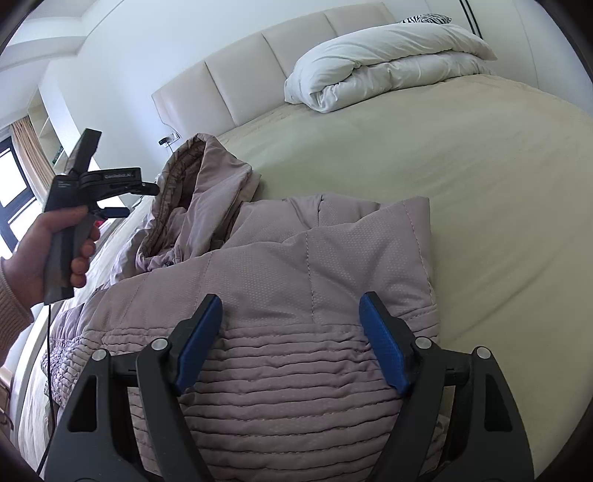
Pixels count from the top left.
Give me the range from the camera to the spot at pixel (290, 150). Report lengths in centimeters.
45.4 centimeters
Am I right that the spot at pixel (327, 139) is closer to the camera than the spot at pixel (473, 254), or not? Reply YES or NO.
NO
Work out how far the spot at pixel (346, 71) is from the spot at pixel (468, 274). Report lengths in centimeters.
66.9 centimeters
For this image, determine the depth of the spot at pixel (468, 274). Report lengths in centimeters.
11.5 centimeters
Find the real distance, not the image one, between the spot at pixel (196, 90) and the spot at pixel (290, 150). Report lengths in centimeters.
133.7 centimeters
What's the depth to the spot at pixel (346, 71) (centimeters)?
53.2 centimeters
